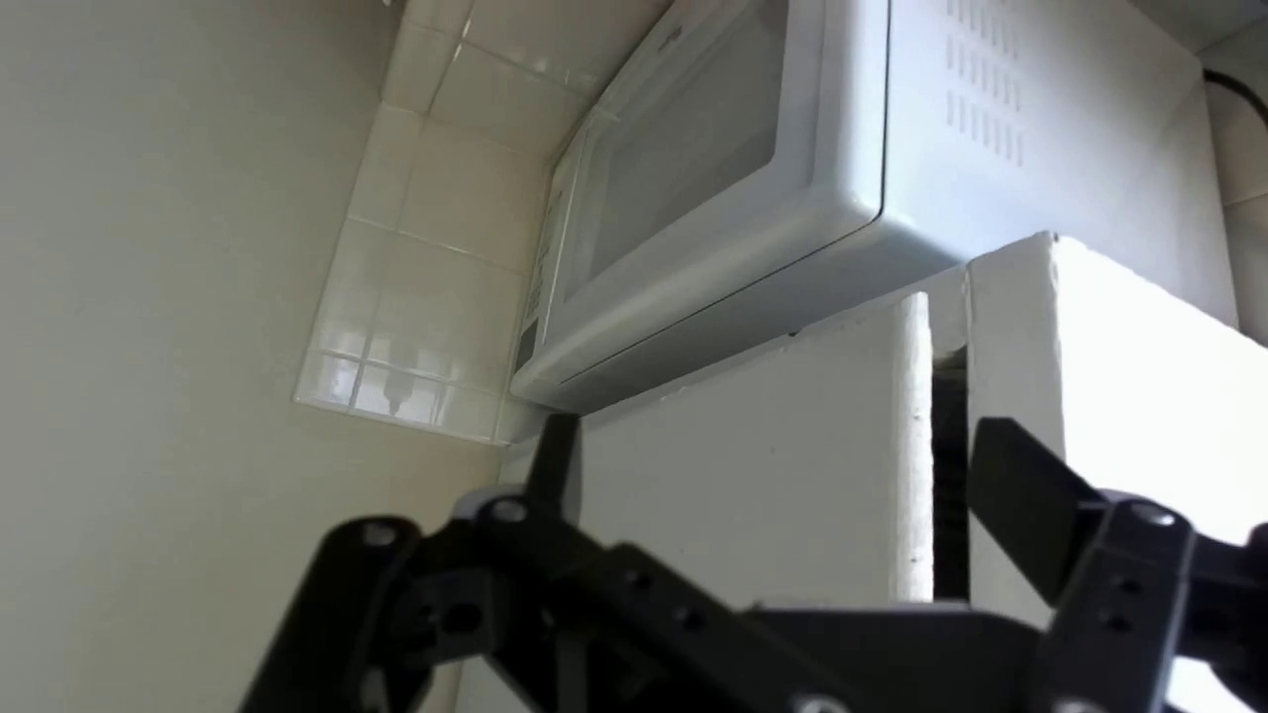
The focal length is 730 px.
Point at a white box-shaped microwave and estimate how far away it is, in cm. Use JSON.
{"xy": [825, 145], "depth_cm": 38.3}
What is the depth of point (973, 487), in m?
0.16
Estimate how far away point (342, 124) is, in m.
0.81
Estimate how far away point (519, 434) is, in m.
0.82
